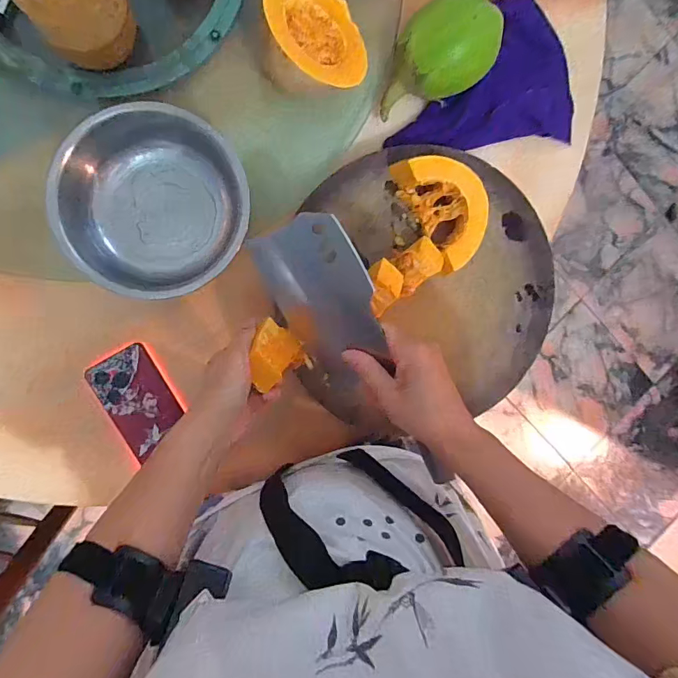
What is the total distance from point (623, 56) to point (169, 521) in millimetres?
1841

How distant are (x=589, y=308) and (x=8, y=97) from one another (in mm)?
1609

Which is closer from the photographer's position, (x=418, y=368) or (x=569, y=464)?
(x=418, y=368)

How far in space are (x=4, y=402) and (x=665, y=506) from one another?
2.004m

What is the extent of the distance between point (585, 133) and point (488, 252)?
246 mm

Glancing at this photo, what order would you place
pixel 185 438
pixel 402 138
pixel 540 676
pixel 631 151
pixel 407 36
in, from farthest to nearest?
pixel 631 151
pixel 402 138
pixel 407 36
pixel 185 438
pixel 540 676

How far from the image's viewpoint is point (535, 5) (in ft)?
1.865

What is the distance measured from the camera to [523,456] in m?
1.490

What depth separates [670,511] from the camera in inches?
65.62

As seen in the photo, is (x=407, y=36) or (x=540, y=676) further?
(x=407, y=36)

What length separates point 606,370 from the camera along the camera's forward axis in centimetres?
152.1

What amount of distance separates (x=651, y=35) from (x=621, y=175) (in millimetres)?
453

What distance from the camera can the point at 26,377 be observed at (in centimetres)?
50.9

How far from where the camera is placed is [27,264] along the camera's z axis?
1.610ft

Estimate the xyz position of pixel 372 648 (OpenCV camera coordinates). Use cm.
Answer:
(1.6, 16.0, 23.8)

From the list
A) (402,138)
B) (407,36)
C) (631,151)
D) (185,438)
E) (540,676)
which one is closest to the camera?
(540,676)

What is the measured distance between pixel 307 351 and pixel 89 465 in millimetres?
348

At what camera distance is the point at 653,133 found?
145.4 centimetres

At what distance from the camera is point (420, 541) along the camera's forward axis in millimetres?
373

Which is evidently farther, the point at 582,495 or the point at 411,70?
the point at 582,495

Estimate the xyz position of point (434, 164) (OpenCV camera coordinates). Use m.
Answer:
(0.105, -0.196, 0.477)

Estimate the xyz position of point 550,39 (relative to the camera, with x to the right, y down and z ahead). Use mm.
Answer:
(289, -414, 584)

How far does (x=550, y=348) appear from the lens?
147.2 centimetres
